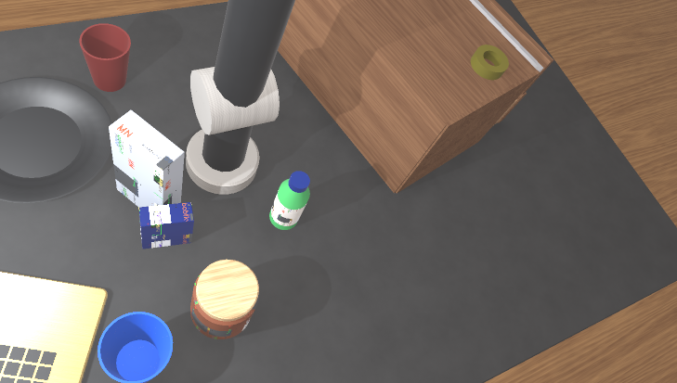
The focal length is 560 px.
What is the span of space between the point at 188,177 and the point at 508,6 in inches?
35.39

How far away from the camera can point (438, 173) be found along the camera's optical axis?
1059 millimetres

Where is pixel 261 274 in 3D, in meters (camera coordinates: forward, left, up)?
(0.870, 0.120, -0.128)

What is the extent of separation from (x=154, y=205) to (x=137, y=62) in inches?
12.51

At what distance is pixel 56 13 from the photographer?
1720 millimetres

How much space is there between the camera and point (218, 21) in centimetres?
108.9

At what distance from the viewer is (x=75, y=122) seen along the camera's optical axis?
0.900m

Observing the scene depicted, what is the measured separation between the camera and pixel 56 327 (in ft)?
2.440

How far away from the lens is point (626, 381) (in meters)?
1.656

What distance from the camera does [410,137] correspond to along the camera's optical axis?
2.968 feet

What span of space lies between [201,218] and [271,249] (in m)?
0.123

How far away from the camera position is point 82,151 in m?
0.878

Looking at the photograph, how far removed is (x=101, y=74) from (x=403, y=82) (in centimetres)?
48.6

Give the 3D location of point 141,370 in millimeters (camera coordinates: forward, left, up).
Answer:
(755, 266, -242)

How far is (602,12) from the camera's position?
8.247 feet

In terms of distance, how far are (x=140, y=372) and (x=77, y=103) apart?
0.449 m

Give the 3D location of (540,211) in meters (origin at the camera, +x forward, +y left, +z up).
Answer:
(1.083, -0.388, -0.039)
